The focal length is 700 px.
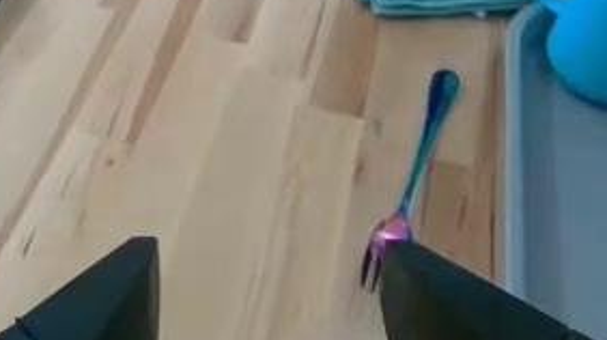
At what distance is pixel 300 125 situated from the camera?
1.501 ft

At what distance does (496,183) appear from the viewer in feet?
1.49

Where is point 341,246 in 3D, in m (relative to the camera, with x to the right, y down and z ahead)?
(0.020, 0.043, 0.405)

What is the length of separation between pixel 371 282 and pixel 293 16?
0.23 metres

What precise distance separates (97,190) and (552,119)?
0.30m

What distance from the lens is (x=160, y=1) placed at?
0.51 m

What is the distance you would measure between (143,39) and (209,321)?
0.22 meters

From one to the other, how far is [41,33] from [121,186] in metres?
0.15

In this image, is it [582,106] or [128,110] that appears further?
[582,106]

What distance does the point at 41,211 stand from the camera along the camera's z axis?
0.39 meters

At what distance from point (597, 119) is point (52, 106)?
1.195 ft

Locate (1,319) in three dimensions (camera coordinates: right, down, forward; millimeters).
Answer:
(-155, 77, 342)

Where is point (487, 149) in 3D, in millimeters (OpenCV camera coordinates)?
(118, -14, 471)

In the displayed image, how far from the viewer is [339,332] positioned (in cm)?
37.1

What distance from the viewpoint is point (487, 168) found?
0.46m

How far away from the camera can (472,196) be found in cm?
44.3

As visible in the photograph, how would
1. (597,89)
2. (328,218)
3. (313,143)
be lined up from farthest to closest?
(597,89)
(313,143)
(328,218)

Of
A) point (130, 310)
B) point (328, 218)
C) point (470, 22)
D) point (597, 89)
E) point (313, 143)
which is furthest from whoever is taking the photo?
point (470, 22)

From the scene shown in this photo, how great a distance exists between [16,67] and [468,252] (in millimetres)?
311

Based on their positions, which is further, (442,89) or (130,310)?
(442,89)

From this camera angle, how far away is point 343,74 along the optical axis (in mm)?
495

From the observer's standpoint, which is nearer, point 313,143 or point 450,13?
point 313,143

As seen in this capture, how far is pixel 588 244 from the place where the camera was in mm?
430
